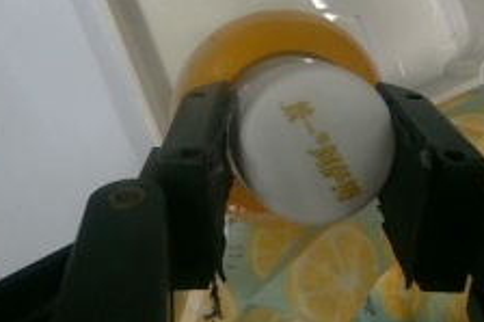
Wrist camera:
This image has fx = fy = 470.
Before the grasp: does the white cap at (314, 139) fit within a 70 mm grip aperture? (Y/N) Y
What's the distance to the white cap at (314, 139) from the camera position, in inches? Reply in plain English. The white cap at (314, 139) appears at a camera distance of 4 in.
